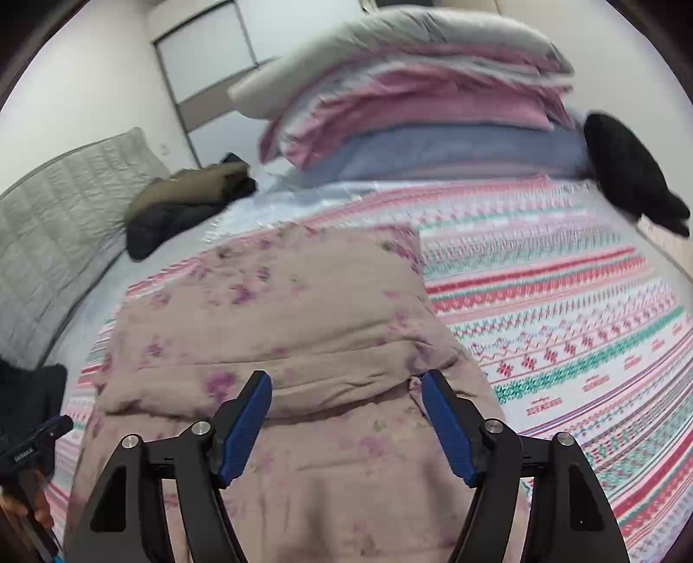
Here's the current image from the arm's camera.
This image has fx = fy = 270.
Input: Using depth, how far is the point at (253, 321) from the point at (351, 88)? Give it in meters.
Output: 0.522
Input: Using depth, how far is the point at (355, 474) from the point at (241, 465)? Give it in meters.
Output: 0.116
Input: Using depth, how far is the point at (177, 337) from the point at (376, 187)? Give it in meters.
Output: 0.476
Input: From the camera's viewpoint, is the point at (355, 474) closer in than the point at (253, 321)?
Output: Yep
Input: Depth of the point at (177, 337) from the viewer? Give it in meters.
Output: 0.266
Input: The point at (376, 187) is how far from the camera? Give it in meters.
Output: 0.540
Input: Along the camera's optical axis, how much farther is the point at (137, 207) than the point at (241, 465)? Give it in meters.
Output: 0.685
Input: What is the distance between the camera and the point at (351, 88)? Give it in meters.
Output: 0.438
